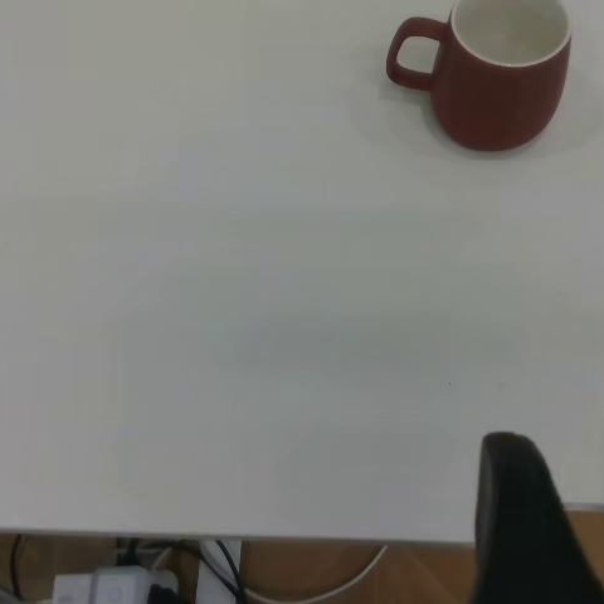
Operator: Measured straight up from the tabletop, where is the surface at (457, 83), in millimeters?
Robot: About 60 millimetres
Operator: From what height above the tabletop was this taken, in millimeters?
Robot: About 463 millimetres
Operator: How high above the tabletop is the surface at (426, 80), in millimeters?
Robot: About 22 millimetres
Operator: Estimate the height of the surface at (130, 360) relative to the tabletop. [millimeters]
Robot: About 0 millimetres
